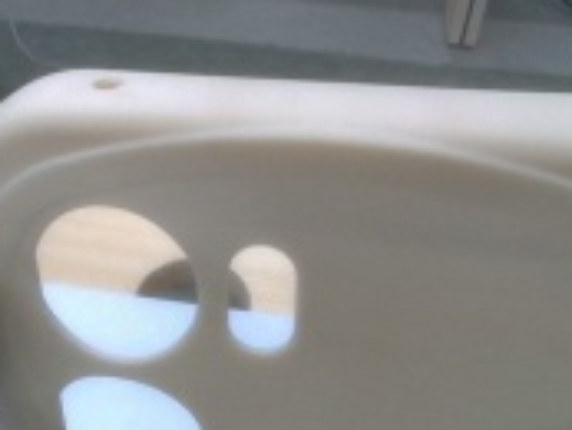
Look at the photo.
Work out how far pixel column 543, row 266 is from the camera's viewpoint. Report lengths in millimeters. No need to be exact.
approximately 72 millimeters
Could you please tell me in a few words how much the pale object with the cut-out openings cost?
Can't tell from the photo.
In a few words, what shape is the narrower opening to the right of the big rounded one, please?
An upright rounded oblong
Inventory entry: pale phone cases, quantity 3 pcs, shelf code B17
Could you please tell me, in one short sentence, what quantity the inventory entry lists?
The entry lists a quantity of 3 pcs.
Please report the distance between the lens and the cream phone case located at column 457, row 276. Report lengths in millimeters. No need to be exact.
approximately 73 millimeters
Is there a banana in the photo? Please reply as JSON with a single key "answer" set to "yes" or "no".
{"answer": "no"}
